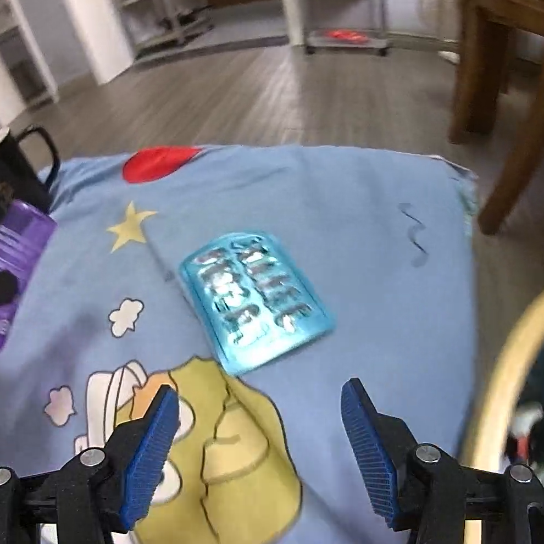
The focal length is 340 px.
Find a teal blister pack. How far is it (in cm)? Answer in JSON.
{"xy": [255, 300], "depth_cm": 19.8}
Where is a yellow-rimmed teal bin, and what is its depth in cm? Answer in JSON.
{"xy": [508, 382], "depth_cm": 12.2}
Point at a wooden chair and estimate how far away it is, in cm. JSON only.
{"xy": [483, 71], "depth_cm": 46.6}
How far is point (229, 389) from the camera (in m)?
0.184
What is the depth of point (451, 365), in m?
0.161
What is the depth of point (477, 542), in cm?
8.9
